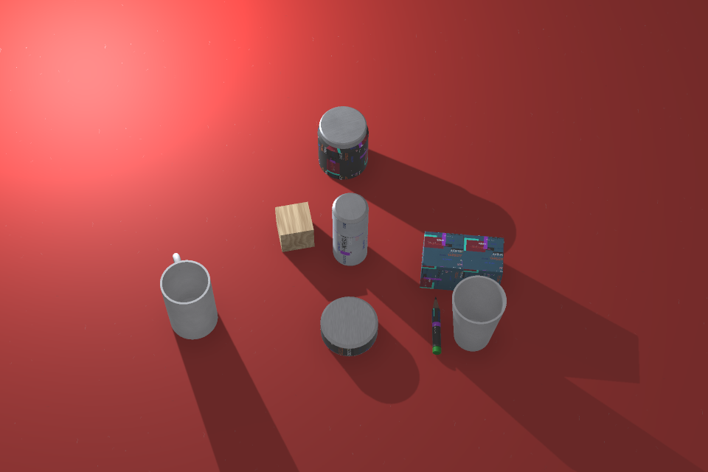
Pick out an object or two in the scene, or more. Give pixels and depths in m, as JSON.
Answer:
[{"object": "jar", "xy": [343, 142], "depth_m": 1.822}, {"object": "mug", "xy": [186, 289], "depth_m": 1.768}]

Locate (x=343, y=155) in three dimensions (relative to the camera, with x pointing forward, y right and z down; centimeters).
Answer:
(184.2, -1.7, -12.4)

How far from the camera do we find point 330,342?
173.0 centimetres

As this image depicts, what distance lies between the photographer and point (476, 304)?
1.745m

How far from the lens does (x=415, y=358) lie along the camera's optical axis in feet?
5.739

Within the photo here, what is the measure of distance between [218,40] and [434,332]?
66.5 centimetres

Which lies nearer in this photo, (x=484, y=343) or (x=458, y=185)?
(x=484, y=343)

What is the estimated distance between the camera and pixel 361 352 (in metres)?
1.744

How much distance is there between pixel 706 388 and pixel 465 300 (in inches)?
14.68

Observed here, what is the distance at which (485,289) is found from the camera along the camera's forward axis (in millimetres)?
1708

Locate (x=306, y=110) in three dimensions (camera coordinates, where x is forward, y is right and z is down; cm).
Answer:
(197.7, -7.9, -20.8)

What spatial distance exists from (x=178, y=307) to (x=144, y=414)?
0.545ft

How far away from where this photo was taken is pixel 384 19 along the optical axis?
2.078m

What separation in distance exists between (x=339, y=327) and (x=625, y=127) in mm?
608

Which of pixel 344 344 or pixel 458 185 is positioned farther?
pixel 458 185

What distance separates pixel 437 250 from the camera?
1.762 metres

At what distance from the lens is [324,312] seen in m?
1.748
